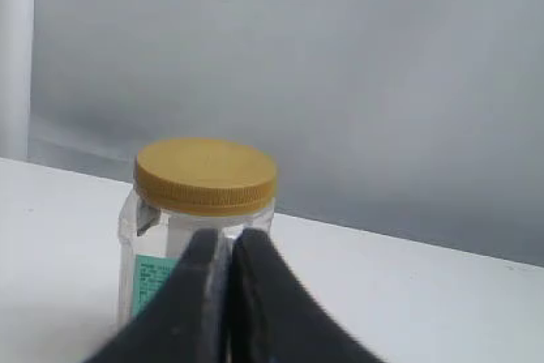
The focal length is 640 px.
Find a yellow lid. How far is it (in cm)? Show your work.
Location: (191, 175)
Endpoints: (135, 176), (275, 176)
Span in pixels = 275 - 135 = 140 px
Physical span: about 9.0 cm
Distance = focal length * physical span / span in pixels = 640 * 9.0 / 140 = 41.1 cm
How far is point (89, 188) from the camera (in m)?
0.763
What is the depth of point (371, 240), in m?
0.712
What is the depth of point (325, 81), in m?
0.829
